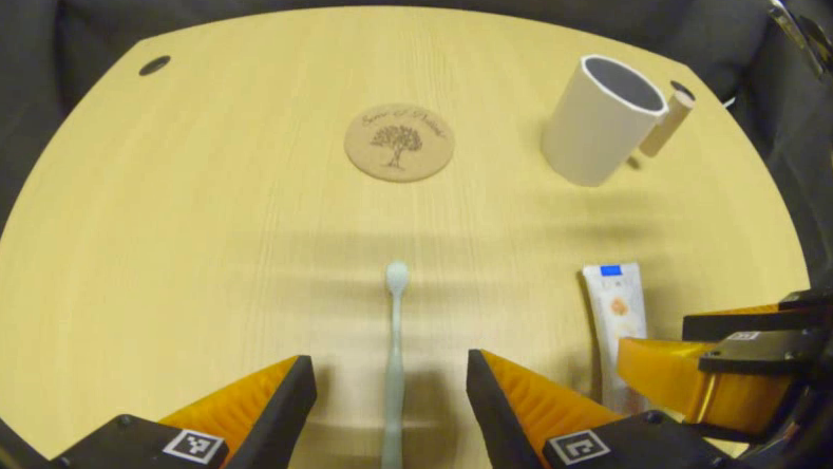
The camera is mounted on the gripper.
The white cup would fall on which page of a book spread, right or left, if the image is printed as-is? Right.
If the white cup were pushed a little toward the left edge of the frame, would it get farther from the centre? No.
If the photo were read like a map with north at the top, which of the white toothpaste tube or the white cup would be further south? The white toothpaste tube.
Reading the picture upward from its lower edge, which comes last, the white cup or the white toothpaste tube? The white cup.
